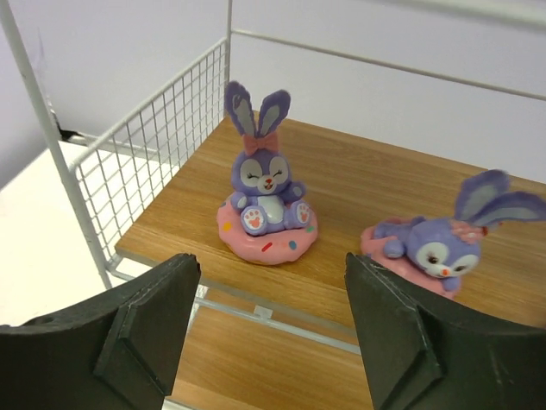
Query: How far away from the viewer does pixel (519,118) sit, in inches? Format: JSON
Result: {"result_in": 18.8}
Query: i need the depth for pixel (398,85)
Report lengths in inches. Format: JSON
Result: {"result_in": 19.3}
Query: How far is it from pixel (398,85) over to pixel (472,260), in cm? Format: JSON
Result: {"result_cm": 39.6}
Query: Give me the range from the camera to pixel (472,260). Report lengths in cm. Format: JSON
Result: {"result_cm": 15.9}
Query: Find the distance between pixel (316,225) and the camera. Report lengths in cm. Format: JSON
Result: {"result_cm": 20.5}
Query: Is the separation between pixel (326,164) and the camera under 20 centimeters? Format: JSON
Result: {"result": false}
